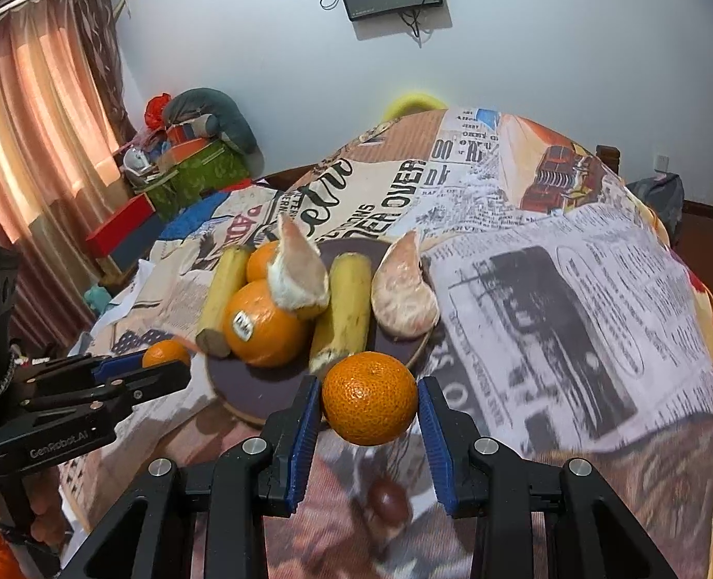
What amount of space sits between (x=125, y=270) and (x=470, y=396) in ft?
3.813

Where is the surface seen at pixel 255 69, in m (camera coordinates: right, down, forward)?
(-0.520, -1.129, 1.295)

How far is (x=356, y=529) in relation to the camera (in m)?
0.130

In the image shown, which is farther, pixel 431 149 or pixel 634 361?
pixel 431 149

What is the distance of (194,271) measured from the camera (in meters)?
0.374

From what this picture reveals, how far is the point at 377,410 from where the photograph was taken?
0.101m

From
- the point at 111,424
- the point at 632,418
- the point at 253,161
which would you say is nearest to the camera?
the point at 111,424

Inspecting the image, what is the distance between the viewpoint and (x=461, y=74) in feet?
3.582

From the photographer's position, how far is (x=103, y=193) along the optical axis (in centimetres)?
129.1

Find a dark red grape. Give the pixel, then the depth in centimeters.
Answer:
(388, 501), 13.0 centimeters

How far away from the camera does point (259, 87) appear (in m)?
1.360

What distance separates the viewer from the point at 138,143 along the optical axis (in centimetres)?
146.5

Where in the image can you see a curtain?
[30, 147]

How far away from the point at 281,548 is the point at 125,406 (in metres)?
0.110

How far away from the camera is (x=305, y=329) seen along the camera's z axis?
0.224 metres

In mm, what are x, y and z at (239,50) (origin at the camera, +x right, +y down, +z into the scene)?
(-611, -1242, 1228)

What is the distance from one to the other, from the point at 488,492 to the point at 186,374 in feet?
0.558

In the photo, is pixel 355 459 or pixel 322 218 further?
pixel 322 218

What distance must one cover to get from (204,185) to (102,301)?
806 mm
